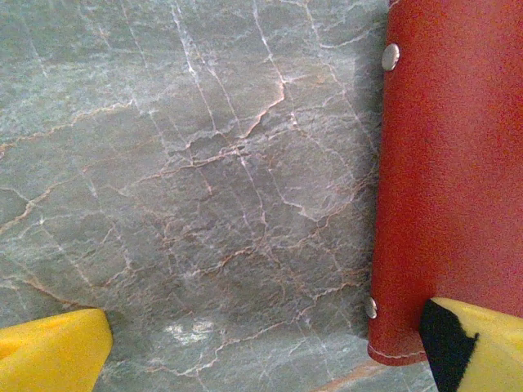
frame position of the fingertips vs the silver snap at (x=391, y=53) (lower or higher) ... Lower.
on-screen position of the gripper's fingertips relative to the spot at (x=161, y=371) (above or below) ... Above.
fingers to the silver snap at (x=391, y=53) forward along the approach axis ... 24 mm.
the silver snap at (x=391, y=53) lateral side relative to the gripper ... Right.
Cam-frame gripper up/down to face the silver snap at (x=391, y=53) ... Up.
